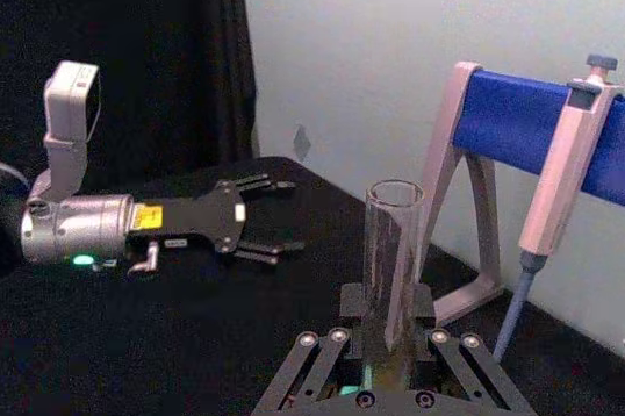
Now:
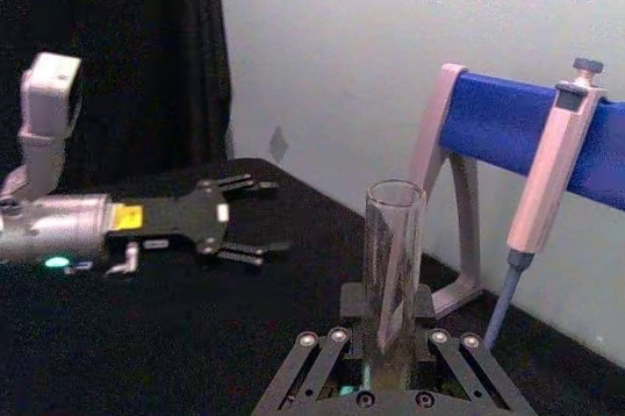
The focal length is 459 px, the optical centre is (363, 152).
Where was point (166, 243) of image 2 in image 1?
[185, 242]
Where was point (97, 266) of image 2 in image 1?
[120, 264]
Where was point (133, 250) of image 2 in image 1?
[153, 249]
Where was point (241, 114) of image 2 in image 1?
[262, 113]
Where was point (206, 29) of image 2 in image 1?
[228, 30]
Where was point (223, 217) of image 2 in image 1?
[240, 217]
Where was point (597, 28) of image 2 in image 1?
[616, 23]
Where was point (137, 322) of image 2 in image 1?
[159, 316]
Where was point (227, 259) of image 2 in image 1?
[242, 258]
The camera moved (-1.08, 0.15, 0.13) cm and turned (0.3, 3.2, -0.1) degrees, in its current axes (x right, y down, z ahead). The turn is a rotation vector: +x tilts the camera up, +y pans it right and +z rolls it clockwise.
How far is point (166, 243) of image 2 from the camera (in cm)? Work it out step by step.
Match in image 1: (185, 242)
Lens distortion: small
With the camera's turn undone = (185, 242) rotated by (-0.3, -3.2, 0.1) degrees = (154, 246)
Disparity in x = 154 − 166 = -12 px
Pixels from centre = 154 − 363 = -209 px
Depth = (focal length × move right − pixels from centre × move ahead) / disparity = (459 × (-1.08) − (-209) × 0.13) / (-12) = (-495.72 − (-27.17)) / (-12) = -468.55 / (-12) = 39.0 cm
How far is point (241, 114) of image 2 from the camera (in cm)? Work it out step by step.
Match in image 1: (262, 113)
Lens distortion: small
With the camera's turn undone = (262, 113) rotated by (-0.3, -3.2, 0.1) degrees = (235, 115)
Disparity in x = 235 − 241 = -6 px, too small to triangulate
Estimated depth ≈ 99.9 cm
